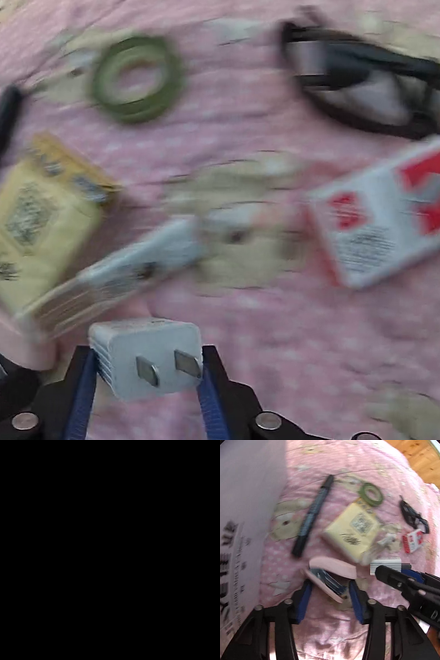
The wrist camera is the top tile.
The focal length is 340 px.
**Question:** As seen in the photo, which lies farther from the camera: the spot at (417, 134) or the white cap at (147, 354)?
A. the spot at (417, 134)
B. the white cap at (147, 354)
**Answer:** A. the spot at (417, 134)

**Question:** Which one's nearer, the spot at (317, 394) or the spot at (186, 377)?
A. the spot at (317, 394)
B. the spot at (186, 377)
**Answer:** B. the spot at (186, 377)

**Question:** What's the depth of the spot at (225, 319) in this frame?
A. 135 millimeters
B. 199 millimeters
**Answer:** A. 135 millimeters

